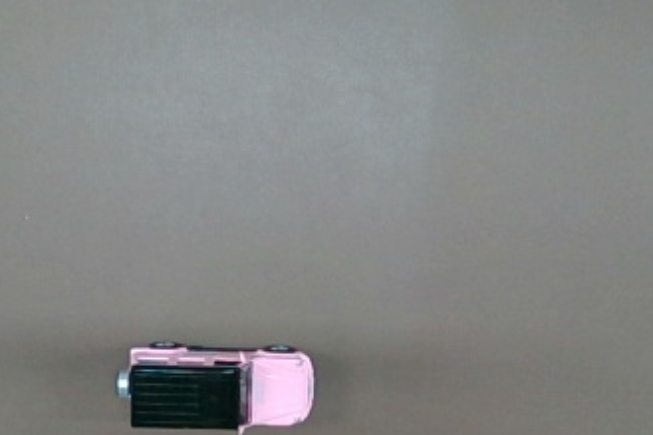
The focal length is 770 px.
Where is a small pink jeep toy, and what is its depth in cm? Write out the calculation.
Location: (175, 386)
Endpoints: (117, 384), (312, 390)
Span in the image = √((312 − 117)² + (390 − 384)²) = 195 px
Real span ≈ 12.9 cm
Distance = focal length × real span ÷ span in the image = 770 × 12.9 ÷ 195 = 50.9 cm
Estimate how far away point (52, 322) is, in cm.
54.0
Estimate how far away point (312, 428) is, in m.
0.554
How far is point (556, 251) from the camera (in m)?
0.535
